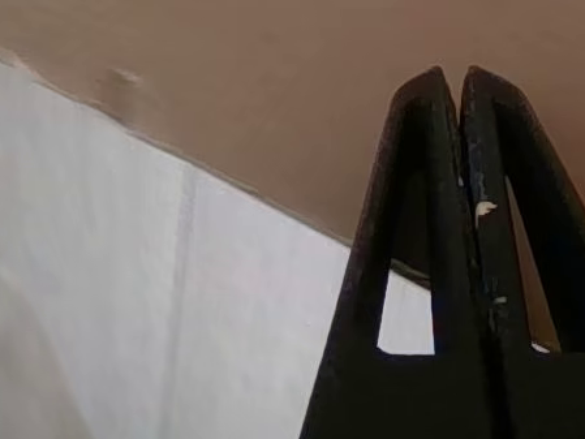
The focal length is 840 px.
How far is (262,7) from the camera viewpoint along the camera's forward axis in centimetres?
16.4

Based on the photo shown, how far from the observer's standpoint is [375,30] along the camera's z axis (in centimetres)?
16.3

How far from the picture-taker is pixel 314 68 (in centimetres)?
15.9

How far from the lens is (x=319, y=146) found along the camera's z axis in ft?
0.491

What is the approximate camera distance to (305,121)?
0.152 metres
